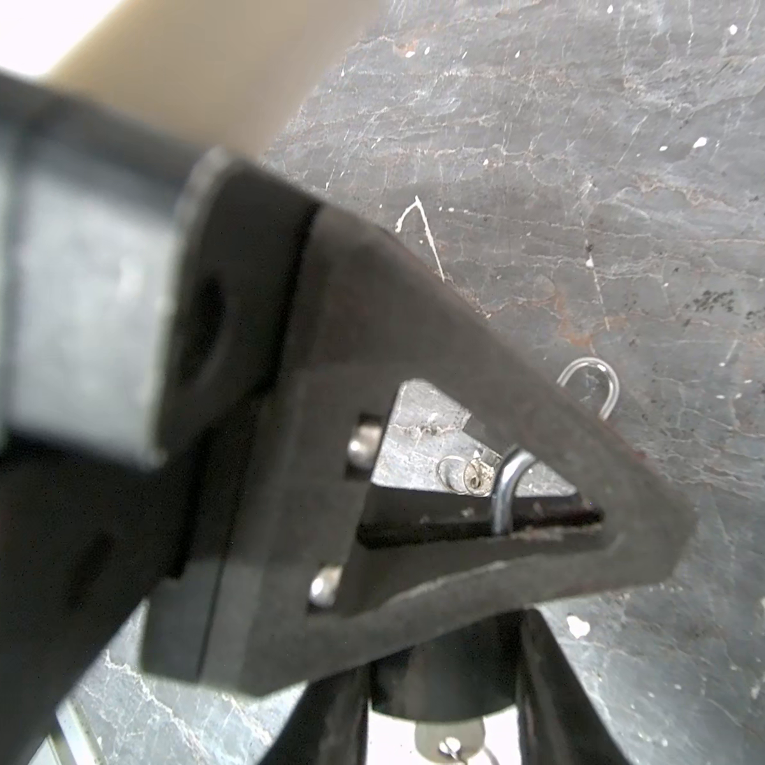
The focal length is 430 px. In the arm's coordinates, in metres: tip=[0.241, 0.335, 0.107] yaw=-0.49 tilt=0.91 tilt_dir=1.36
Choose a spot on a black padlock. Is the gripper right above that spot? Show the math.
Black padlock: at (440, 668)
Spot straight below the gripper: (439, 627)
Offset right in the picture ~ 0.006 m
Offset up in the picture ~ -0.005 m
Picture right, in the arm's axes = (cos(yaw), sin(yaw)) = (cos(-0.49), sin(-0.49)) = (0.882, -0.471)
Picture up, in the arm's axes = (-sin(yaw), cos(yaw)) = (0.471, 0.882)
Move = offset right * picture right + offset up * picture up = 0.006 * (0.882, -0.471) + (-0.005) * (0.471, 0.882) = (0.003, -0.007) m
Goal = tip + move = (0.241, 0.335) + (0.003, -0.007) = (0.244, 0.328) m
Distance to move = sqrt(0.003**2 + (-0.007)**2) = 0.008 m
Lined up (within 0.02 m)? 0.008 < 0.02, so yes
